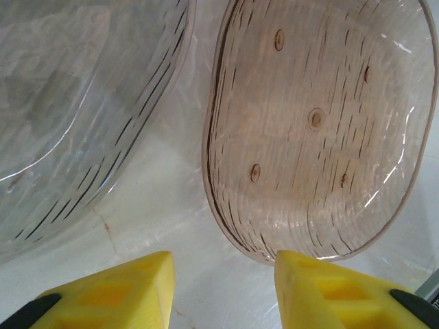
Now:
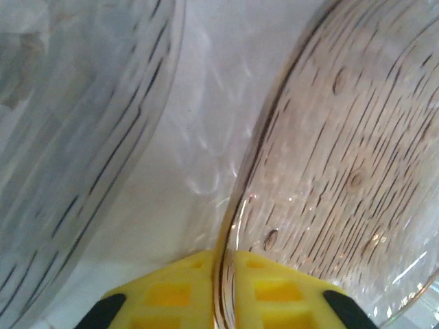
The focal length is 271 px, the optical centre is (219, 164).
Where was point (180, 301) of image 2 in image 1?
on the gripper
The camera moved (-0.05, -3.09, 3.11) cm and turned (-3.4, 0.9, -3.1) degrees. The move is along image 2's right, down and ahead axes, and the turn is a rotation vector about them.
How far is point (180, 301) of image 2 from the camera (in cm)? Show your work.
Match in image 1: it moves with the camera, so can't triangulate
Estimated depth ≈ 6.3 cm
